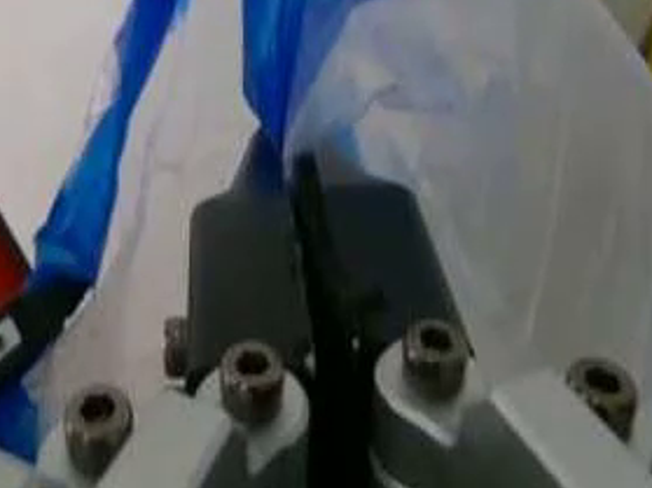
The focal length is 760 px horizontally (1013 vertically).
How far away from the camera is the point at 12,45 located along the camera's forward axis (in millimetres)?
709

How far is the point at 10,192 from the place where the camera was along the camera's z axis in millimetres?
860

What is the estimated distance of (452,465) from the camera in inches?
3.52

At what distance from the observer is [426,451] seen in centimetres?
9.0

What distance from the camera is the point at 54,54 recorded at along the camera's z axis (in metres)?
0.681

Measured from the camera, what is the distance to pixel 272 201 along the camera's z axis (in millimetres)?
119

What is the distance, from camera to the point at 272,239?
112 millimetres

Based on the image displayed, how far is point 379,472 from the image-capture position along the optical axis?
94 mm

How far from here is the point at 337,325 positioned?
102 millimetres
